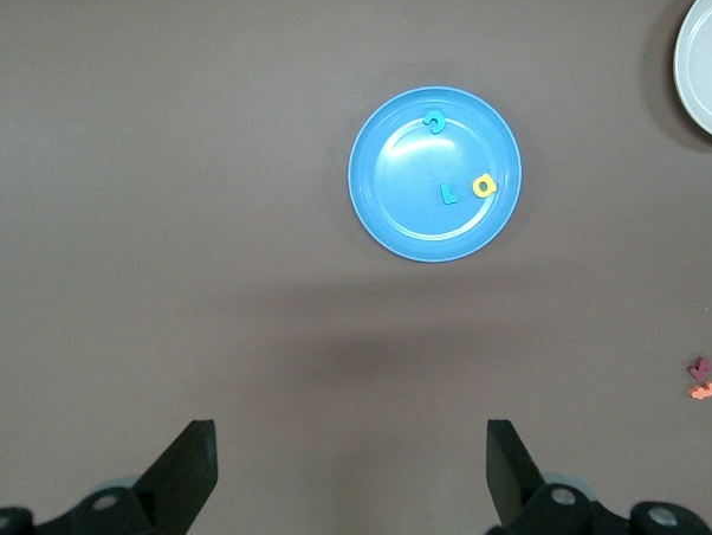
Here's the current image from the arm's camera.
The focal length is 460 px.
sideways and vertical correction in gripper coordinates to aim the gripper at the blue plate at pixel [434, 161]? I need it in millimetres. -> 71 right, 140 up
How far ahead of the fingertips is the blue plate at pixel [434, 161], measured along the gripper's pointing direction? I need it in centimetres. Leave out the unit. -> 38.7
